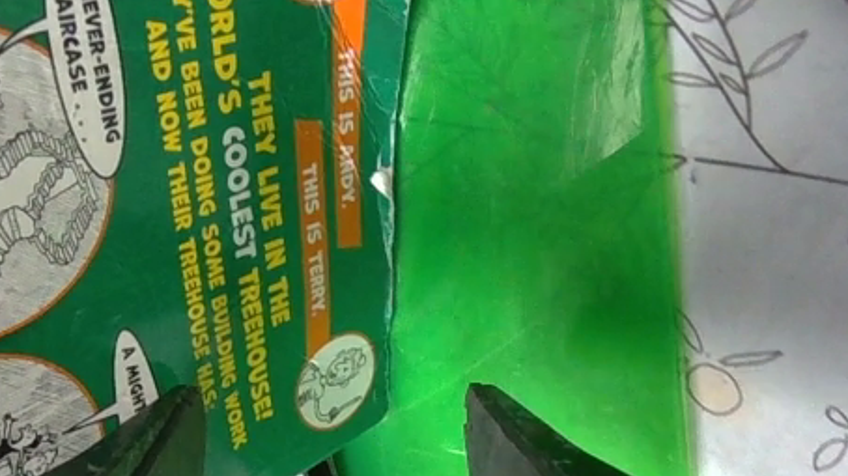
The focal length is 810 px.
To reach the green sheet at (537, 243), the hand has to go right.
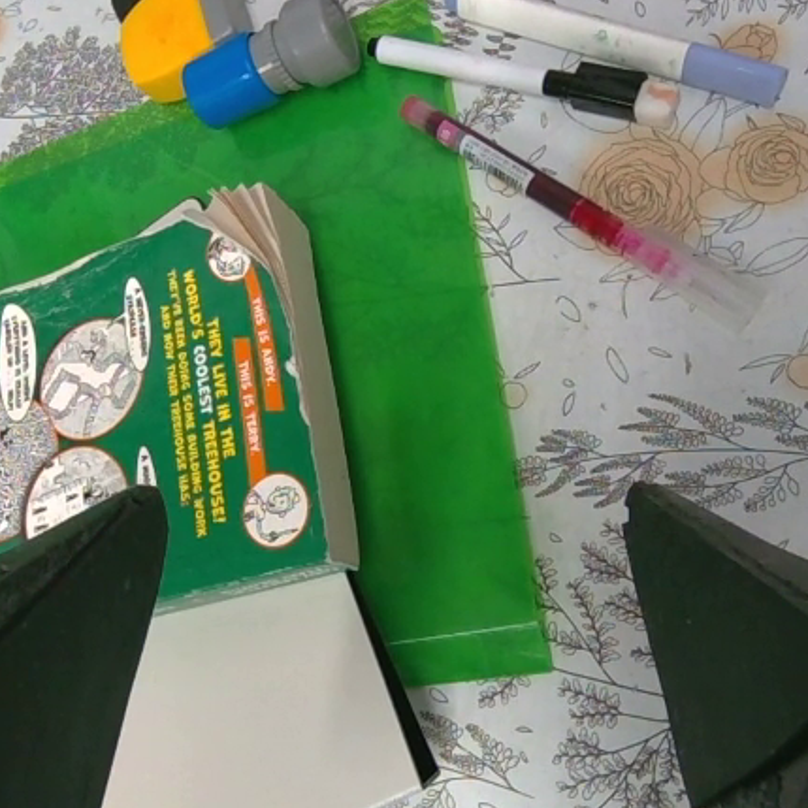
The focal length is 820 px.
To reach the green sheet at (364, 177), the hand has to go left.
